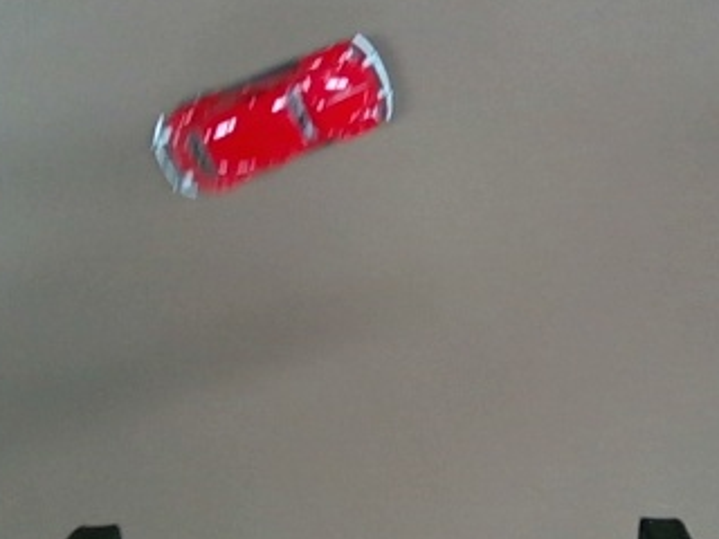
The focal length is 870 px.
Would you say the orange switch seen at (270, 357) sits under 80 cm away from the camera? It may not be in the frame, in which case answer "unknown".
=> unknown
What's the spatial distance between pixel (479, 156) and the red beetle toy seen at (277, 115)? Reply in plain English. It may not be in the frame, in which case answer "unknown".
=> roughly 11 cm
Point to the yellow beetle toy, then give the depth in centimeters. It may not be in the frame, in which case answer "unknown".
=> unknown
